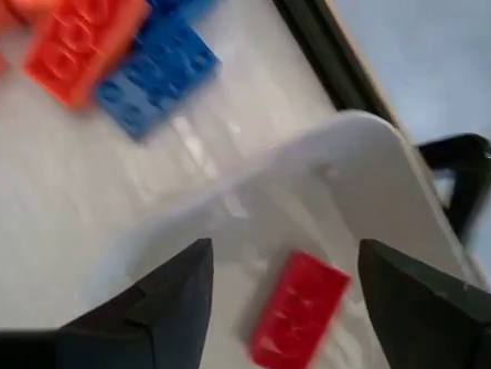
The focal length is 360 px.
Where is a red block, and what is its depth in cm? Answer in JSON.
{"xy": [299, 315], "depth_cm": 20.2}
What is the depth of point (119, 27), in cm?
17.1
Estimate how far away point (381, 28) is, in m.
1.21
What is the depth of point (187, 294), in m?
0.08
